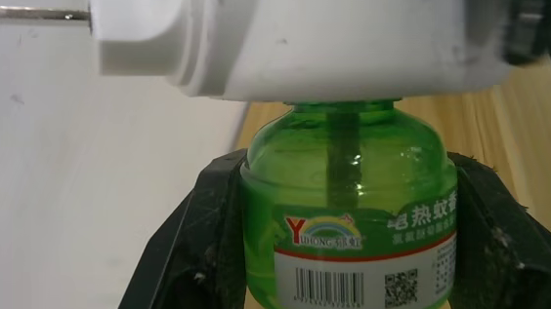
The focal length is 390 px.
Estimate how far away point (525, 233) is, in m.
0.061
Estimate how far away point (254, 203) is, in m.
0.071
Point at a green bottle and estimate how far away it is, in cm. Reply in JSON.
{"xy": [371, 275], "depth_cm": 6.4}
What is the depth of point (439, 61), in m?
0.060
